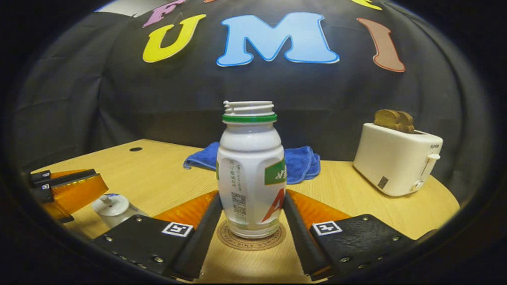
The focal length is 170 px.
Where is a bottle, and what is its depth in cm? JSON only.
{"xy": [251, 161], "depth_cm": 10.5}
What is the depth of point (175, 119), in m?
0.602
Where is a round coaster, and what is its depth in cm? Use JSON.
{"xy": [253, 244], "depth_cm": 15.6}
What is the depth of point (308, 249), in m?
0.065
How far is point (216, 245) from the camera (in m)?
0.164
